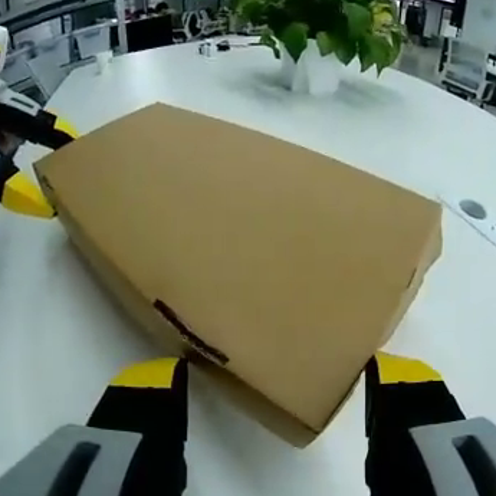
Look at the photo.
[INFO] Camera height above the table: 194 mm
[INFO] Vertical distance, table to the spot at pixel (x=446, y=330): 0 mm
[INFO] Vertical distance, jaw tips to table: 68 mm
